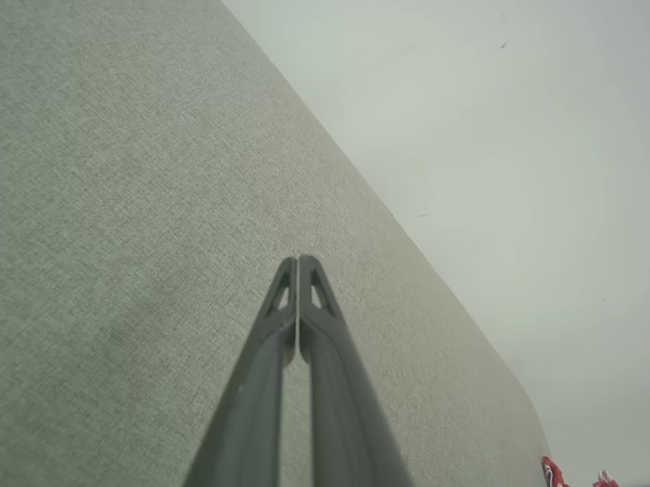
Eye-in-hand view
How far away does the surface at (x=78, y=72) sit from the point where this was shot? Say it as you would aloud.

seventeen centimetres

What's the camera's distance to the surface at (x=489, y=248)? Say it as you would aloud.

seventy-one centimetres

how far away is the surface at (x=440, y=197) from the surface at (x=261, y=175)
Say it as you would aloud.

forty-nine centimetres

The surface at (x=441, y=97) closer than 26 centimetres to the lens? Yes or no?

no

